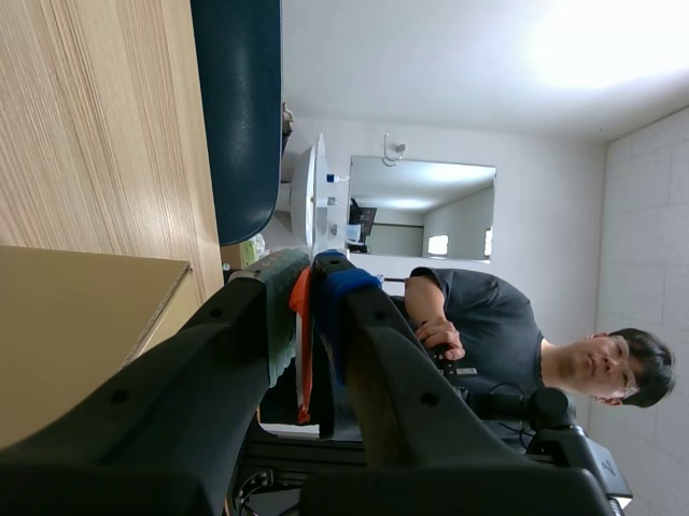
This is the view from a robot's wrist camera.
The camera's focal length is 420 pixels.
larger camera distance the spot at pixel [659, 199] or the spot at pixel [517, 213] ... The spot at pixel [517, 213].
the spot at pixel [120, 239] observed depth ... 0.32 metres.
greater camera distance (the spot at pixel [350, 192], the spot at pixel [550, 117]) ... The spot at pixel [350, 192].
the spot at pixel [92, 315] distance to camera ... 0.16 metres.
camera range to the spot at pixel [654, 438] ... 2.17 metres.
d(the spot at pixel [120, 239], the spot at pixel [654, 438]) ... 2.73 metres.
